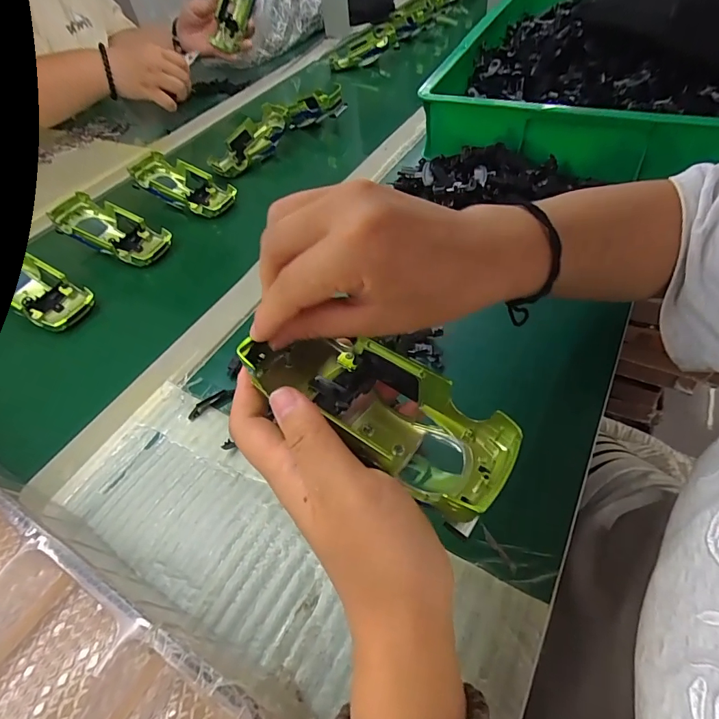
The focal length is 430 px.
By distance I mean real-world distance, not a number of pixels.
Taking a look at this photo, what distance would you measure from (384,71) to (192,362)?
29.11 inches

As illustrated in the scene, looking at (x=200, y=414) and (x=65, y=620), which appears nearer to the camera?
(x=65, y=620)

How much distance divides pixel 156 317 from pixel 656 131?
53.8 cm

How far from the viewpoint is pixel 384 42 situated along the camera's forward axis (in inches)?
30.05

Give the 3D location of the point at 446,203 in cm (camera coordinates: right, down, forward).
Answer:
(9.1, -16.4, 44.5)

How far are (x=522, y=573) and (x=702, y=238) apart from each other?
22.5 cm

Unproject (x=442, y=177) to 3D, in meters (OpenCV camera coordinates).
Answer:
(0.089, -0.194, 0.454)

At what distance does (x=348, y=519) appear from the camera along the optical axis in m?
0.155

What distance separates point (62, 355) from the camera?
436 millimetres

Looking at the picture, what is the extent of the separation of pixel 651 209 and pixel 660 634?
23.1 cm

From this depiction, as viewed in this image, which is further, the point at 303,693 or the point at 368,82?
the point at 368,82

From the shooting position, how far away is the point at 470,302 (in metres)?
0.197

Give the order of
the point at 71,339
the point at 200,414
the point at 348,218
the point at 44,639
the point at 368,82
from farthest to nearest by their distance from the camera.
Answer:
the point at 368,82 → the point at 71,339 → the point at 200,414 → the point at 44,639 → the point at 348,218

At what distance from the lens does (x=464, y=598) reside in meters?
0.237

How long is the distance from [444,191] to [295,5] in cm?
74.2

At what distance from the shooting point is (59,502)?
0.960ft

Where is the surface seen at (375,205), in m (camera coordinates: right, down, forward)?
(0.006, -0.060, 0.165)

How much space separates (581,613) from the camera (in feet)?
1.002

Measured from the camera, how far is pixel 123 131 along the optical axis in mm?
686

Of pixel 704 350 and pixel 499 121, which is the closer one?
pixel 704 350

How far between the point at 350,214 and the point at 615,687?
1.033ft

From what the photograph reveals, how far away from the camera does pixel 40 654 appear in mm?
228

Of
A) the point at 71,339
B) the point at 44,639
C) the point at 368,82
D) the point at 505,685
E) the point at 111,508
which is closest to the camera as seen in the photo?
the point at 505,685
